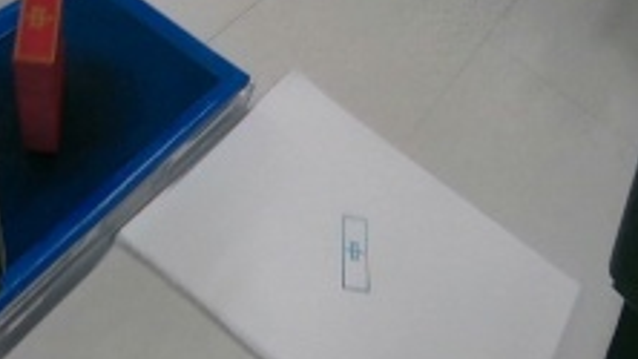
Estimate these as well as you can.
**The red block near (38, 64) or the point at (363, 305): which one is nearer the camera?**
The red block near (38, 64)

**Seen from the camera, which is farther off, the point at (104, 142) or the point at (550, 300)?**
The point at (550, 300)

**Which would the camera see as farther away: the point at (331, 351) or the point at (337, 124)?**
The point at (337, 124)

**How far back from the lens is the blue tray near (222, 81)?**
Approximately 23.2 cm

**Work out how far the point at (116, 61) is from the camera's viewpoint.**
Approximately 22.2 cm

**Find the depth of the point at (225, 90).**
Approximately 23.0 cm

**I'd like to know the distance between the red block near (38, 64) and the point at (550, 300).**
Approximately 19.9 cm

